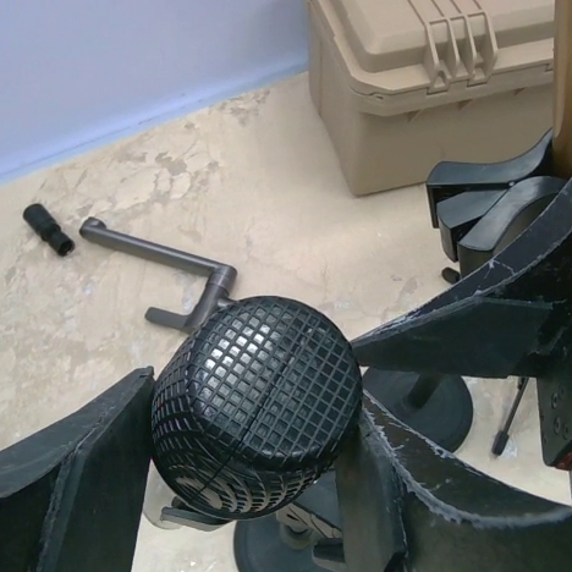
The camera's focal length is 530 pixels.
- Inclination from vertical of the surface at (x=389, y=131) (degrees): 4
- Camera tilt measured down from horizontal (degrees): 60
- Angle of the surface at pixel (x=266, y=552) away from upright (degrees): 88
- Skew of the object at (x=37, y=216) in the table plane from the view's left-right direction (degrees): 43
